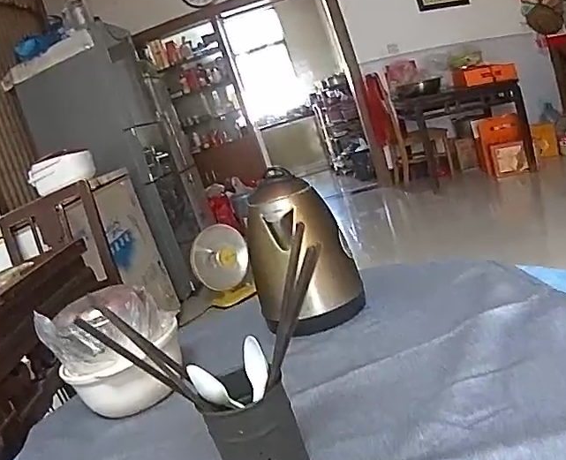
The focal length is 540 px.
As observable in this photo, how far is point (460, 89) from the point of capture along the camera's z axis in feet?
13.35

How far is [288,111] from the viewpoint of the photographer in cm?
502.0

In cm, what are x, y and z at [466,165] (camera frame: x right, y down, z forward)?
(154.5, -60.4, 446.4)

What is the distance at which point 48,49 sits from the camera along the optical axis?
293.1cm

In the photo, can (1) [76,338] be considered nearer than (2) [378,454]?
No

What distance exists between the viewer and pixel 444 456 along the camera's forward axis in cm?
42.8

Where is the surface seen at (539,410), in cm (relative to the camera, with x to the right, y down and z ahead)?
(24.0, 15.6, 44.2)

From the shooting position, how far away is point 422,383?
550 mm

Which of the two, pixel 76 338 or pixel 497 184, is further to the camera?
pixel 497 184

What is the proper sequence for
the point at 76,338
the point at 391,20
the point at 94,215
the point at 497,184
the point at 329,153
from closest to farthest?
the point at 76,338 → the point at 94,215 → the point at 497,184 → the point at 391,20 → the point at 329,153

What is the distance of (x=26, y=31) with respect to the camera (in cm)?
342.6

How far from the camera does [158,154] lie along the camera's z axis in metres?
3.44

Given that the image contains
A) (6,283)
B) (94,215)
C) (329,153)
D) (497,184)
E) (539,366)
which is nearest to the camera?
(539,366)

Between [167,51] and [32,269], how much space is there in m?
4.17

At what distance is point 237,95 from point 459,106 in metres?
1.91

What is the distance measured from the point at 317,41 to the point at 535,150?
6.971 ft

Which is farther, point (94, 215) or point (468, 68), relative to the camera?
point (468, 68)

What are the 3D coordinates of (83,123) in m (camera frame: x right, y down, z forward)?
(-1.157, -0.679, 3.034)

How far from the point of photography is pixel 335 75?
4884 millimetres

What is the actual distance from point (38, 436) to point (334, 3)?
4.53 m

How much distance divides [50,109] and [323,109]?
2656 mm

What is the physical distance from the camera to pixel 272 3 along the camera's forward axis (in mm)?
4569

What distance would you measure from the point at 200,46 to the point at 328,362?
4.54 metres
